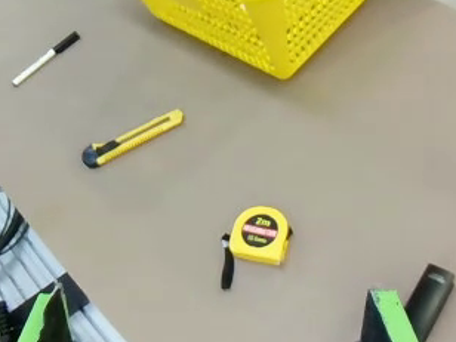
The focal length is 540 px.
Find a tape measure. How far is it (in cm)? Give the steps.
Pixel: (261, 233)
Edges: (226, 254), (288, 225)
Size in pixels = sqrt((288 - 226)^2 + (254 - 225)^2) = 68 px
Real size ≈ 7.4 cm
Distance from the camera = focal length * real size / size in pixels = 540 * 7.4 / 68 = 58.8 cm
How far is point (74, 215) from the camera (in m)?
0.656
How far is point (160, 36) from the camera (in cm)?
81.0
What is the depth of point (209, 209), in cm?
60.8
